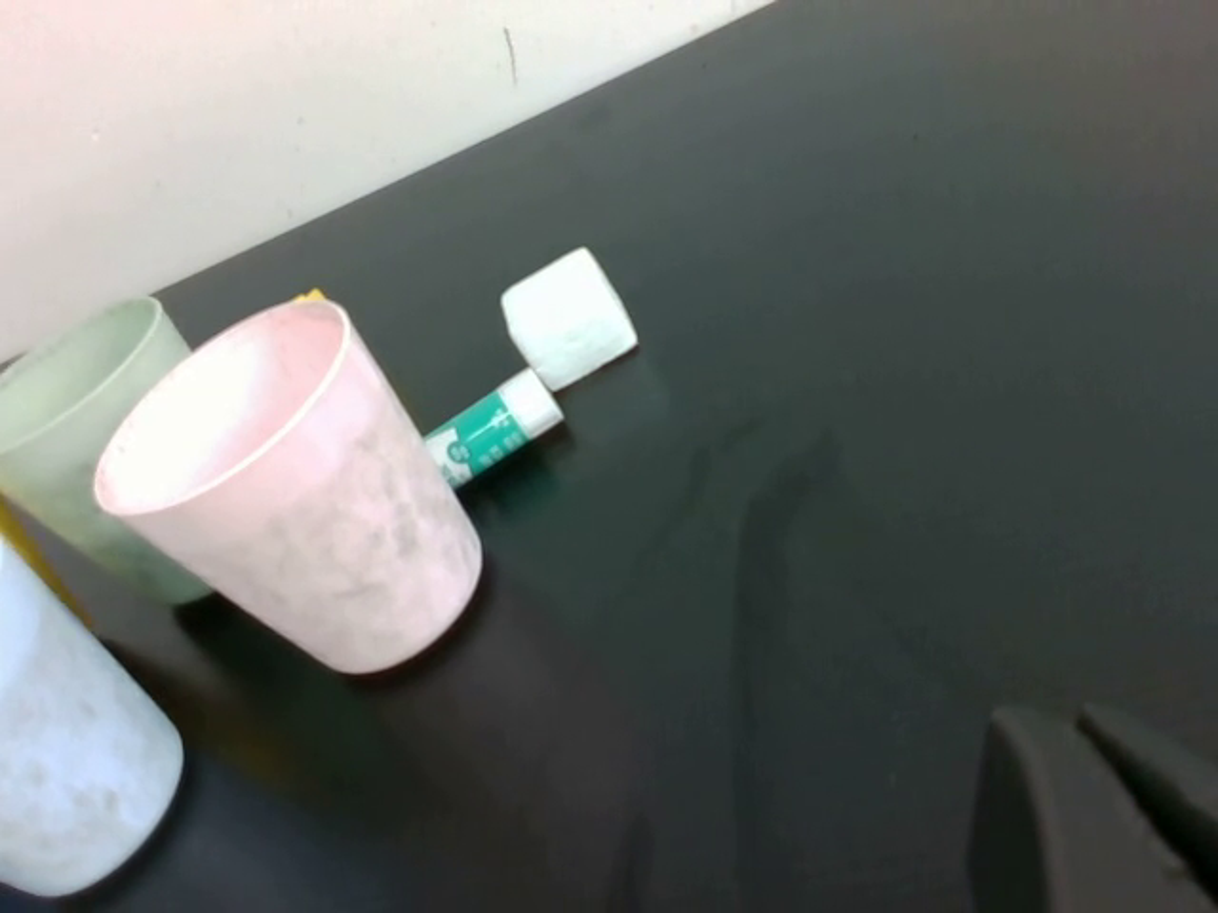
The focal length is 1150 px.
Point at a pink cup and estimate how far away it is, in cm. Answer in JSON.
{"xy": [305, 497], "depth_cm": 24.8}
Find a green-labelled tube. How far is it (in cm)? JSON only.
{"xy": [490, 430], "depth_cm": 32.5}
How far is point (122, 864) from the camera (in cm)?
28.6
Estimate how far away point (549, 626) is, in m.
0.275
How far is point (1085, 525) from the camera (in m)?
0.226
